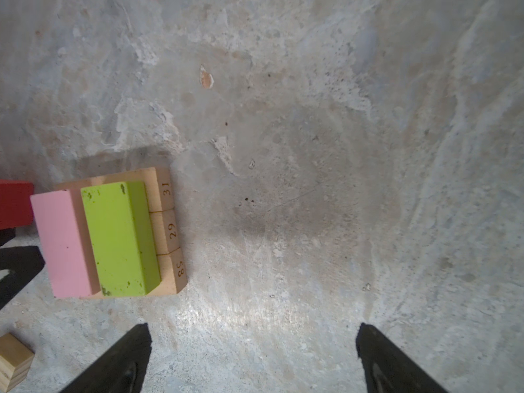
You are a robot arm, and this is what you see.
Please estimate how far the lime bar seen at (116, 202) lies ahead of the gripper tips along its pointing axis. 2 in from the fingertips.
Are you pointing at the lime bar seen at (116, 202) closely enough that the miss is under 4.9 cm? No.
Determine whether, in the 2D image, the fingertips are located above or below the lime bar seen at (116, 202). The fingertips appear below the lime bar seen at (116, 202) in the 2D image.
